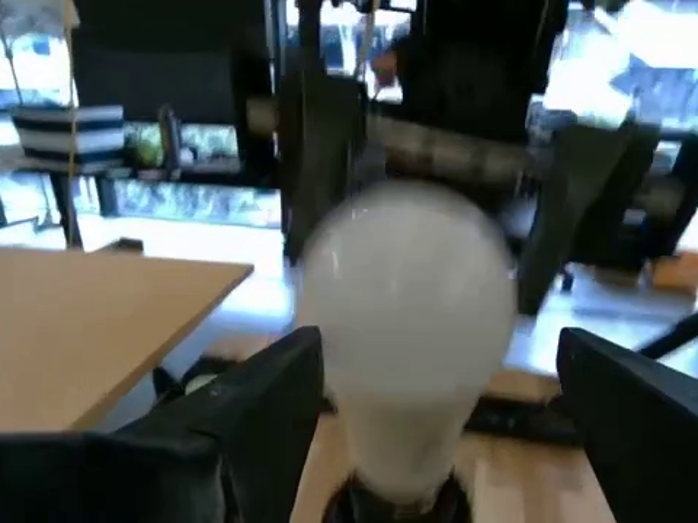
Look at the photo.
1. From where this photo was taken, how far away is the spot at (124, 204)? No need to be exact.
~3.6m.
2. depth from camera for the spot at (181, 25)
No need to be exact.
~2.8m.
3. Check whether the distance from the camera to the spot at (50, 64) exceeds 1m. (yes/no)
Yes.
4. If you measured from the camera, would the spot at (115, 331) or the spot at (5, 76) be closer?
The spot at (115, 331).
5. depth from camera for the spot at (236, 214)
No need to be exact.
~3.4m.
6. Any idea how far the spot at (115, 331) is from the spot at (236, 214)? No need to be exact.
~2.7m.
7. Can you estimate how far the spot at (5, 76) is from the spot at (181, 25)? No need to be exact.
~1.3m.
